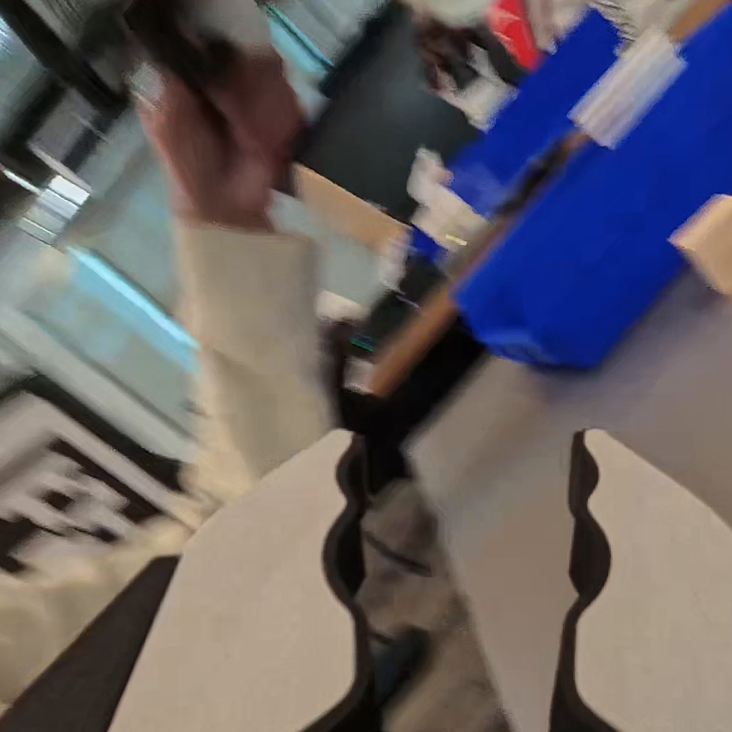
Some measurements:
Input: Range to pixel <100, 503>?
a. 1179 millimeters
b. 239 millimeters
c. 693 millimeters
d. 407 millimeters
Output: c
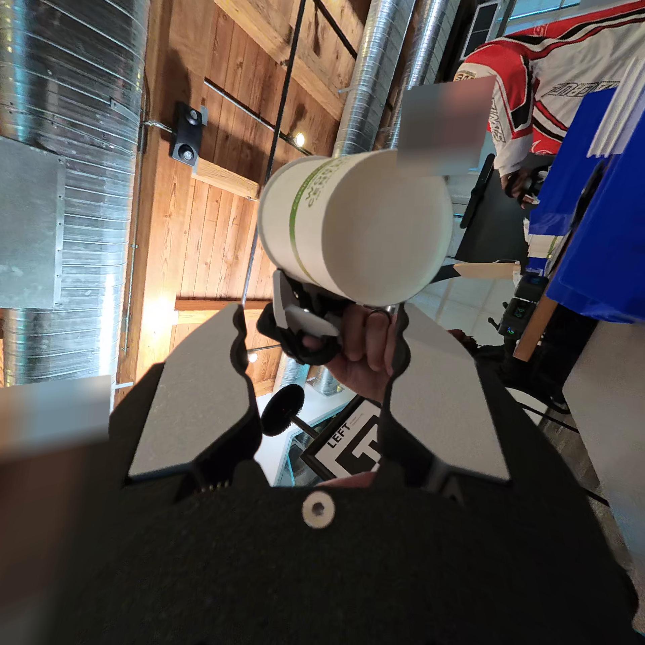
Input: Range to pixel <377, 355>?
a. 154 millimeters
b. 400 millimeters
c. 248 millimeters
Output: c
